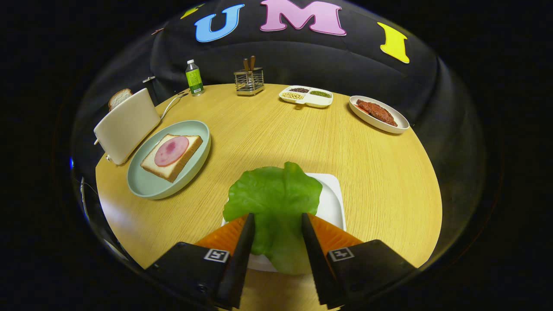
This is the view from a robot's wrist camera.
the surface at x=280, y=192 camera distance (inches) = 6.1
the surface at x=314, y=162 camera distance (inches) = 8.4
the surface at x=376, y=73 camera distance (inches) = 14.8
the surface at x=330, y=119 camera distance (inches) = 12.3
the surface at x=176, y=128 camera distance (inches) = 10.2
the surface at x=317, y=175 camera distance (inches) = 7.2
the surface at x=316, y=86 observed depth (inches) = 20.8
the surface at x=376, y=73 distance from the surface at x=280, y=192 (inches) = 26.0
